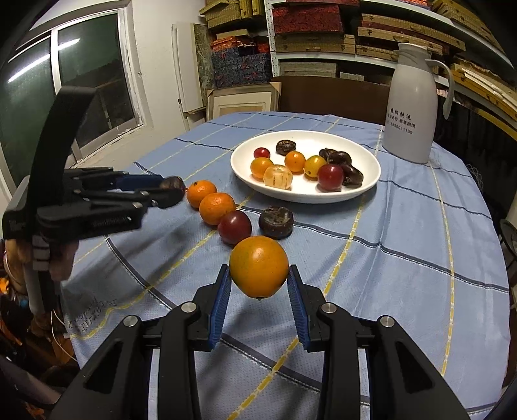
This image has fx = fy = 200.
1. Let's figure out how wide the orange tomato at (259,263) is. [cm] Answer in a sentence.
From the image, the width of the orange tomato at (259,263) is estimated at 3 cm.
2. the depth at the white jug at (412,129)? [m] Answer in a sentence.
Seen from the camera, the white jug at (412,129) lies at a depth of 0.31 m.
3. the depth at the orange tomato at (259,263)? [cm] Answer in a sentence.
The orange tomato at (259,263) has a depth from the camera of 10 cm.
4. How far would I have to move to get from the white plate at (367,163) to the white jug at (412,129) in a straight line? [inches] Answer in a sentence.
The straight-line distance between the white plate at (367,163) and the white jug at (412,129) is 7 in.
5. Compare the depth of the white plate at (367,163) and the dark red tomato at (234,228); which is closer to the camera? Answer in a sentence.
Of the dark red tomato at (234,228) and the white plate at (367,163), the one nearer the lens is the dark red tomato.
